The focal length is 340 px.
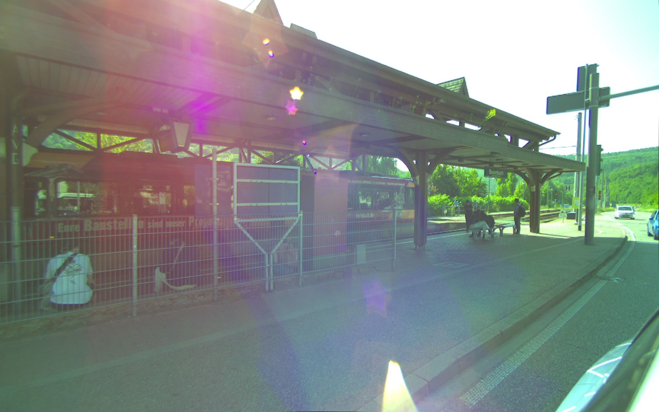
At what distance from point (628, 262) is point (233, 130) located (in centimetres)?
1050

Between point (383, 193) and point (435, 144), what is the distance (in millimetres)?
15750

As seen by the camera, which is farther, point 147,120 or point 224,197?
point 147,120

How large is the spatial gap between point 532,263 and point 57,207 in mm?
14077

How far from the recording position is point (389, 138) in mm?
8732

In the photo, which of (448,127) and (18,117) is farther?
(448,127)

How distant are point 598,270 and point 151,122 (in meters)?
10.3

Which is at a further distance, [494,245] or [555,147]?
[555,147]

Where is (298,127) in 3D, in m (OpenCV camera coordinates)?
(-0.58, -1.57, 7.45)

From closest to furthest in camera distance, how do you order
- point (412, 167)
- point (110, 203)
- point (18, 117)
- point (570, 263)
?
1. point (18, 117)
2. point (570, 263)
3. point (412, 167)
4. point (110, 203)

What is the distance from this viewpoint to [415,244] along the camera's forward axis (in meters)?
11.8

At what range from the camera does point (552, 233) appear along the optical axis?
16244 millimetres

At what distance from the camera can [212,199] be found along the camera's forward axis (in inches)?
194

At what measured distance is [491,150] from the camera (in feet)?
35.8

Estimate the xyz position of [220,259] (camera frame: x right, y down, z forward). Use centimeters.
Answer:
(-346, 182, 1123)

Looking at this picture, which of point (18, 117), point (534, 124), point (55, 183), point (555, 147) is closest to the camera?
point (18, 117)

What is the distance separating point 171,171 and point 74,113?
8.46m

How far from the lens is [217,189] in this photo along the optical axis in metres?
4.92

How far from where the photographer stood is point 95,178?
11.8 meters

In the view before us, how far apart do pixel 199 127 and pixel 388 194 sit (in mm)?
19697

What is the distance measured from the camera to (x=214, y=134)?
816cm

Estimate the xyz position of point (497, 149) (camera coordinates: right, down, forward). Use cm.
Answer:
(518, -153, 1022)

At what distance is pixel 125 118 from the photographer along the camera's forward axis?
6.85m
